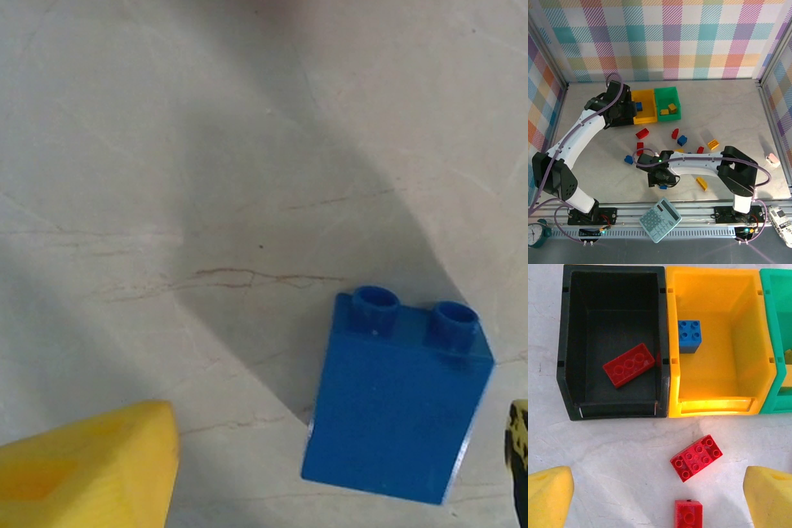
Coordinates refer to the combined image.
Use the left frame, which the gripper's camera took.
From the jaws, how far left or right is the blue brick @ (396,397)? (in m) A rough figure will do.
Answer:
0.01m to the right
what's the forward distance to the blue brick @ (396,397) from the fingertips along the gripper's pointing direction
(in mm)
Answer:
approximately 8mm
